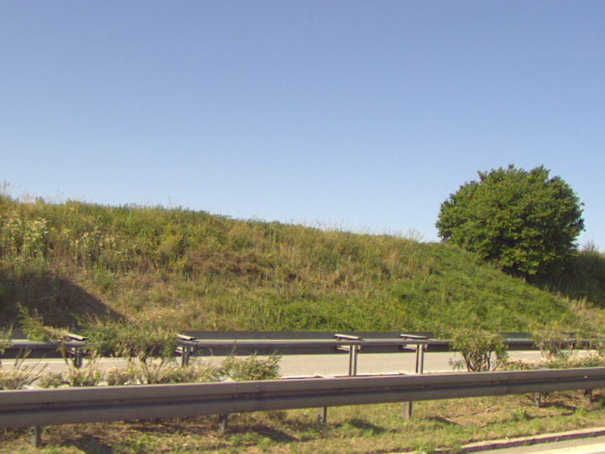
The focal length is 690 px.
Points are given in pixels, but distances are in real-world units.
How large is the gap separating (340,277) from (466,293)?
25.7ft

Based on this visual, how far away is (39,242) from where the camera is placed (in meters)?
25.0

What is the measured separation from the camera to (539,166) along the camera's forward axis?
47.0 m

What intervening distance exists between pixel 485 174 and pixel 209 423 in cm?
4241

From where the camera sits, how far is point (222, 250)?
30.9 meters

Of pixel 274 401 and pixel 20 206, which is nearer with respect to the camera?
pixel 274 401

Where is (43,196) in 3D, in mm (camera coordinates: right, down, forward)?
(-10448, -1253, 27070)

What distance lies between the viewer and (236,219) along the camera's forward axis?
111 feet

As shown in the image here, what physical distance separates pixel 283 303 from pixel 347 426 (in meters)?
21.5

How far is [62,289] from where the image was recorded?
77.1 ft

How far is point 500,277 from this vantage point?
43172 millimetres

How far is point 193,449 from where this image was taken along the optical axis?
20.0 ft

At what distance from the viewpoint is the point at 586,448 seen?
8424 millimetres

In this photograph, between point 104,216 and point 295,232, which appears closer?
point 104,216

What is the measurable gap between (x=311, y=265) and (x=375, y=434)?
86.2 feet

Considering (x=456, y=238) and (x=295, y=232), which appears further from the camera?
(x=456, y=238)

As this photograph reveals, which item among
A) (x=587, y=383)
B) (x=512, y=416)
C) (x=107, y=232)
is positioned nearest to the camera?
(x=512, y=416)

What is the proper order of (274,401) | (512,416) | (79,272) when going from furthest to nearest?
(79,272) → (512,416) → (274,401)

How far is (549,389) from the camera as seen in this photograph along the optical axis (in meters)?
11.1

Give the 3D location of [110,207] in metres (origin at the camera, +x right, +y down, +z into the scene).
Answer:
(-8.43, -0.87, 29.81)

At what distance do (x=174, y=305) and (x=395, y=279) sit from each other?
1415 cm

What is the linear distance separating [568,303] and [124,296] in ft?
99.6

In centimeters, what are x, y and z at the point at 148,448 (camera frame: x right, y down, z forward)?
(-138, 192, 597)
